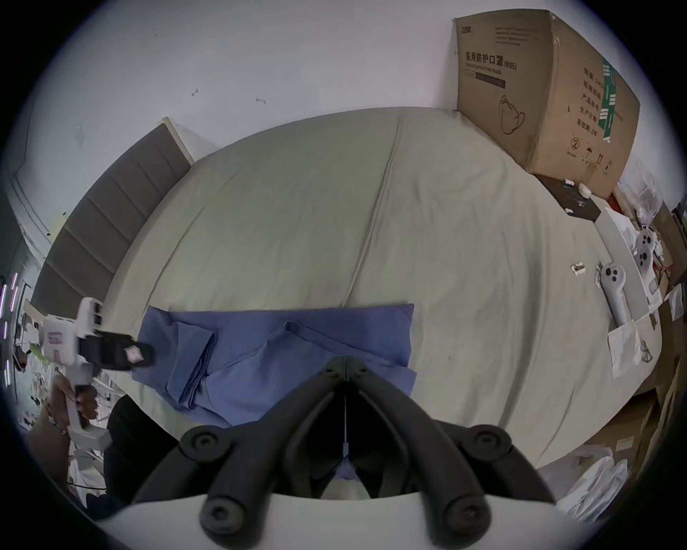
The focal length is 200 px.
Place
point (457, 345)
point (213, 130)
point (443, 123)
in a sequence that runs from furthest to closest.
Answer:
point (213, 130) > point (443, 123) > point (457, 345)

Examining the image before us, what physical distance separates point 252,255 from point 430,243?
0.965ft

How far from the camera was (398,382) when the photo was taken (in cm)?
19.1

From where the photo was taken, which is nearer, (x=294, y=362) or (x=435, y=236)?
(x=294, y=362)

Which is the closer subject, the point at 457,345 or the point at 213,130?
the point at 457,345

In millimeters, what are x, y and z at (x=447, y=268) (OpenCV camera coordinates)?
(142, -10, 255)

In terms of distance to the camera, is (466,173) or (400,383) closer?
(400,383)

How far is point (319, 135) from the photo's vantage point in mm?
591

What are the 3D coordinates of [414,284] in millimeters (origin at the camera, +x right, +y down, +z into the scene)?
(92, 12, 252)

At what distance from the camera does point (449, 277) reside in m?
0.247

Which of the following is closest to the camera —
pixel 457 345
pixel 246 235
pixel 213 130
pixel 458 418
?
pixel 458 418

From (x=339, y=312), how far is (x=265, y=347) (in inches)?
4.09

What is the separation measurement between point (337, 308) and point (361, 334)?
0.150 ft

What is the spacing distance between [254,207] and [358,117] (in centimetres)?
58.6

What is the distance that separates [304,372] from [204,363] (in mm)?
163

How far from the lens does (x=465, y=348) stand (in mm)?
196

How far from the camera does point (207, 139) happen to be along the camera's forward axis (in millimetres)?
829

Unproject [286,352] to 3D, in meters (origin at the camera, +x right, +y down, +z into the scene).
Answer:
(-0.069, 0.094, 0.230)

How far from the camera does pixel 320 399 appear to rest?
71mm

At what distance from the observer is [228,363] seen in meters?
0.230

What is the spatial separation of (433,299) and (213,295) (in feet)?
1.136

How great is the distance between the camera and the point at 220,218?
430 mm

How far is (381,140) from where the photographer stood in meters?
0.490
